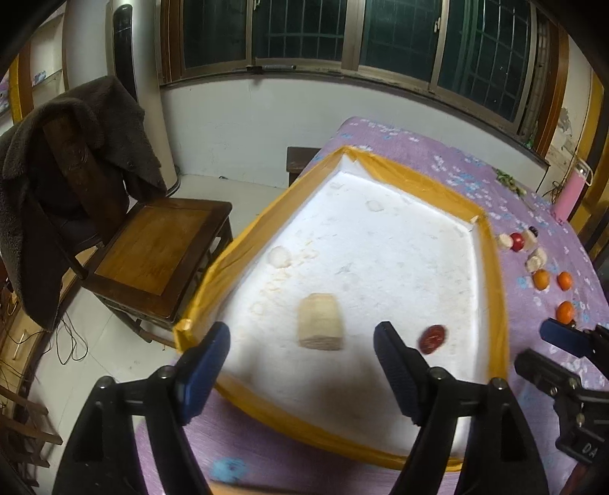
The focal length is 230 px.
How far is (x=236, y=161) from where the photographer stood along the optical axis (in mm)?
1547

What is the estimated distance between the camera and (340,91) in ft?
3.327

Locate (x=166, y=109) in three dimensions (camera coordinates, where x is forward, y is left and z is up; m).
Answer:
(1.299, 1.040, 1.179)

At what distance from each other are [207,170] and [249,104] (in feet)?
2.240

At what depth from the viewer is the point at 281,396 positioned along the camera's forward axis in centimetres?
13.4

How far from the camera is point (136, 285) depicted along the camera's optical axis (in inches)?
19.50

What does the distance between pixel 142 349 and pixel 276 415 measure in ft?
3.401

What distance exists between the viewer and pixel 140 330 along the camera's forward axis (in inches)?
30.43

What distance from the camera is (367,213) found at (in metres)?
0.265

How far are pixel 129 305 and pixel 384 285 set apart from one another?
56.5 centimetres

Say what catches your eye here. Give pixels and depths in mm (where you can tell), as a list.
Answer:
- dark red date (433,339): 155 mm
- dark coat (57,160)
- pink bottle (571,190)
- wooden chair (152,259): 555 mm
- white foam tray (381,244): 233 mm
- pale banana chunk (319,322): 142 mm

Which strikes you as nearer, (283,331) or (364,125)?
(283,331)

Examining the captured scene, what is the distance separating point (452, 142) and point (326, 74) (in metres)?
0.793

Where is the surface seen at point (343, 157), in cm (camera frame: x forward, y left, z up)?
(30.4, -6.1, 14.7)

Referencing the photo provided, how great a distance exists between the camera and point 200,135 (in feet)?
4.705

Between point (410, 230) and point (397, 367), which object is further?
point (410, 230)

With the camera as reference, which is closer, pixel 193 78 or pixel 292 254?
pixel 292 254

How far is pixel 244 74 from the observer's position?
1045 millimetres
